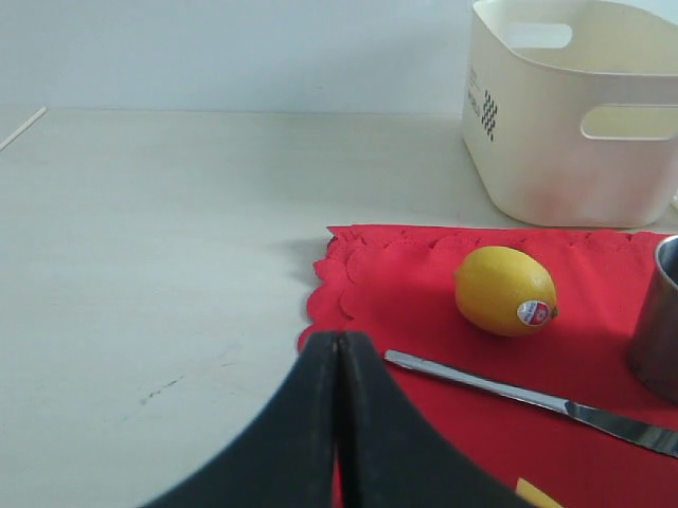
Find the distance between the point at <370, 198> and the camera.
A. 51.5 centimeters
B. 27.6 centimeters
A. 51.5 centimeters
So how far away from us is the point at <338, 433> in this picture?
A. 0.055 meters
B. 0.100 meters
B. 0.100 meters
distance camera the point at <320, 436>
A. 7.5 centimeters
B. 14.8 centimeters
A. 7.5 centimeters
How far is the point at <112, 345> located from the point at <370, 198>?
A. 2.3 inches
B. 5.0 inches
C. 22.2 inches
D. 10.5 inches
D. 10.5 inches
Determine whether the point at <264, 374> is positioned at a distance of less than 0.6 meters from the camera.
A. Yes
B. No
A. Yes
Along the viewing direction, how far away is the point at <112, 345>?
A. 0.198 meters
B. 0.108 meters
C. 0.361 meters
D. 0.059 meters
C. 0.361 meters
